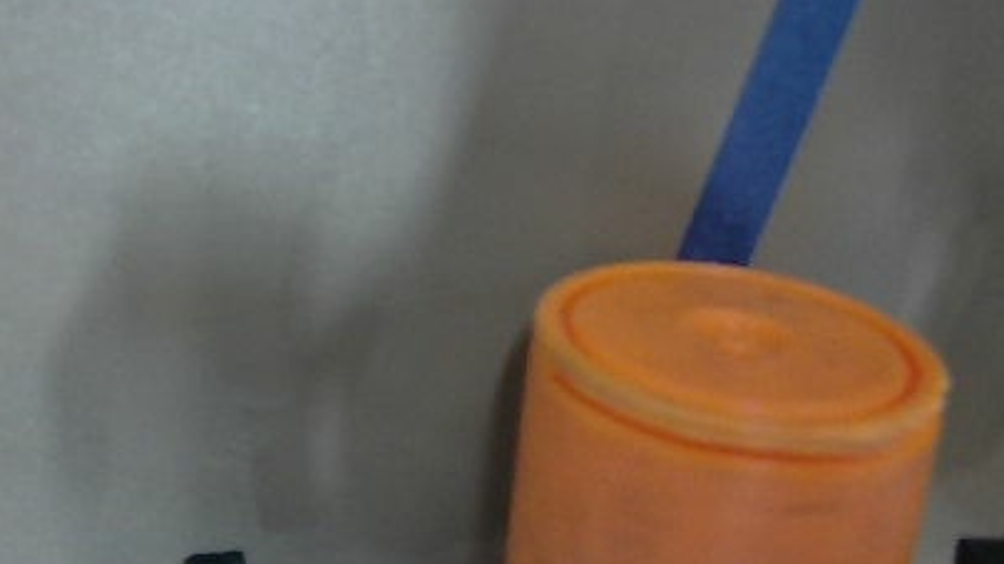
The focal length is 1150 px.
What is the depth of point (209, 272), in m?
0.15
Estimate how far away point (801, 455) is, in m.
0.12
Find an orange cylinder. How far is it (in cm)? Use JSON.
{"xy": [729, 445], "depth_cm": 11.6}
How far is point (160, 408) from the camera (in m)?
0.15
